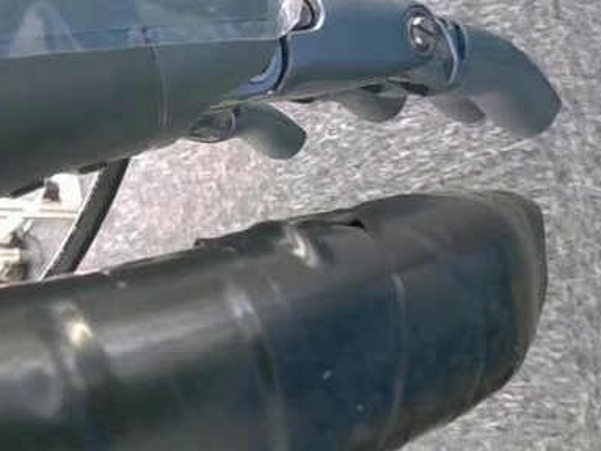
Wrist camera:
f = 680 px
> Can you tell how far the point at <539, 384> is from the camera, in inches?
13.4
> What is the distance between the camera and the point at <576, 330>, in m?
0.324
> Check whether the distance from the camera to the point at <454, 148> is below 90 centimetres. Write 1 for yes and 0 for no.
1
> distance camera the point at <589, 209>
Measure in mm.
319
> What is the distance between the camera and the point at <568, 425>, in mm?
328
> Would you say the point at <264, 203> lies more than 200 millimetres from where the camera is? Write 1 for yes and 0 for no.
1
